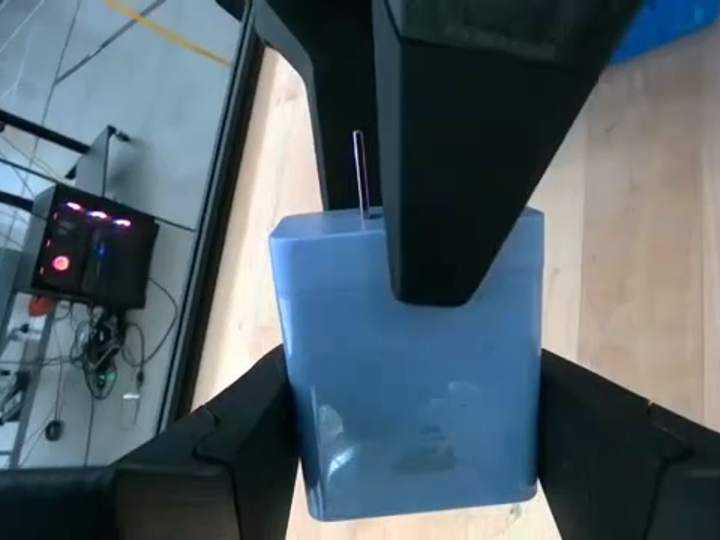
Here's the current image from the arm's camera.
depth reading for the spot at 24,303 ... 269.4 cm
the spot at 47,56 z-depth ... 395.2 cm
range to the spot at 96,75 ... 366.4 cm
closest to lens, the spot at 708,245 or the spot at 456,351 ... The spot at 456,351
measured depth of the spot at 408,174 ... 6.2 cm
